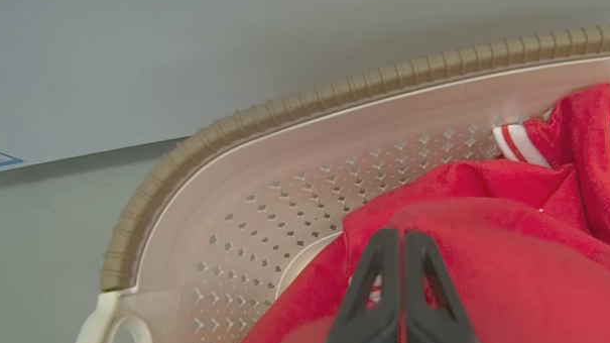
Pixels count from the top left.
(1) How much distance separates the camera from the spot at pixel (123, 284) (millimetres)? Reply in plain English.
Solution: In this image, the depth of the spot at pixel (123, 284) is roughly 183 mm.
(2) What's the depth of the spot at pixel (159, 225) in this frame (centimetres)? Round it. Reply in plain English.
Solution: The spot at pixel (159, 225) is at a depth of 20 cm.
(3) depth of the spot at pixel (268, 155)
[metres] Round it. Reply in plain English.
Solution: The spot at pixel (268, 155) lies at roughly 0.21 m from the camera.
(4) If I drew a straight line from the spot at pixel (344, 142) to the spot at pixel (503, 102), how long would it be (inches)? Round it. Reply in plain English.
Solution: The 3D distance between the spot at pixel (344, 142) and the spot at pixel (503, 102) comes to 3 in.
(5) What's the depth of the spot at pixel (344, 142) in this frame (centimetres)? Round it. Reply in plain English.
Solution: The camera is separated from the spot at pixel (344, 142) by 22 cm.
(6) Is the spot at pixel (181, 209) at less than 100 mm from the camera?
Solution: no
